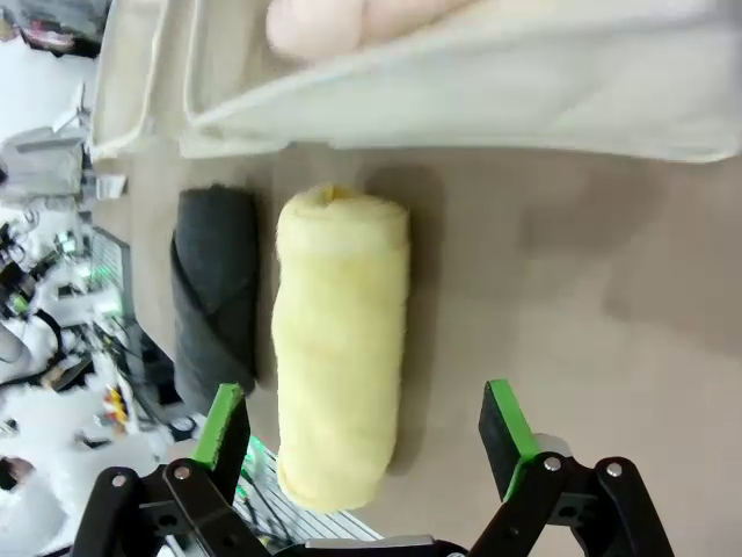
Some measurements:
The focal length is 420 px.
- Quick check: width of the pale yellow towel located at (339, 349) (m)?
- 0.080 m
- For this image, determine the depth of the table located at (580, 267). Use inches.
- 7.5 in
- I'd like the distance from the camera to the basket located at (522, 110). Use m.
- 0.135 m
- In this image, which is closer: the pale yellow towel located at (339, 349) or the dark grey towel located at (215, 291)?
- the pale yellow towel
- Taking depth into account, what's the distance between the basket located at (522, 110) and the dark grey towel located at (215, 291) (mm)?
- 303 mm
